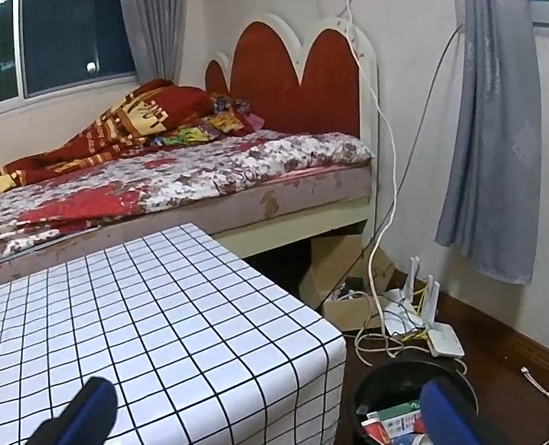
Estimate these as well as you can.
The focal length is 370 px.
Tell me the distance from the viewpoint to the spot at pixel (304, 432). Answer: 0.422m
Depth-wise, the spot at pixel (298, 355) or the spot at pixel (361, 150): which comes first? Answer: the spot at pixel (298, 355)
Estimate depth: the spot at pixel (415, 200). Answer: 1.178m
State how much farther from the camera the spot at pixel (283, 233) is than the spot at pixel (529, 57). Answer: 0.486m
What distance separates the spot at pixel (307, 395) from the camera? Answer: 0.399m
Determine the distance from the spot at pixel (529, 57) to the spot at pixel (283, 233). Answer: 0.856m
